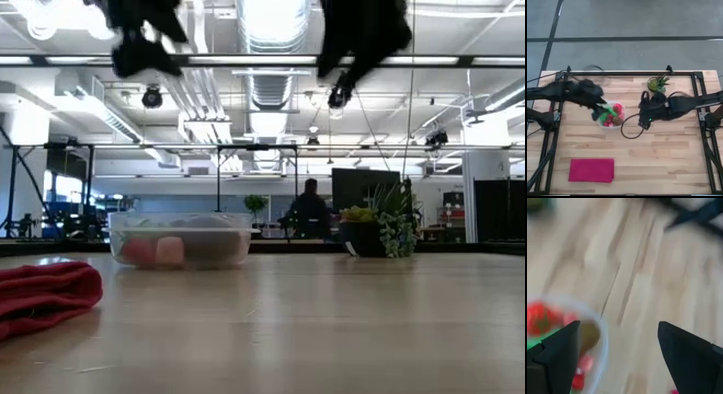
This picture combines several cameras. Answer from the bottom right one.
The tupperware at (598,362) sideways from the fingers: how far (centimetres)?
2.1 cm to the left
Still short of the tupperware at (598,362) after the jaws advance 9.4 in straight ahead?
No
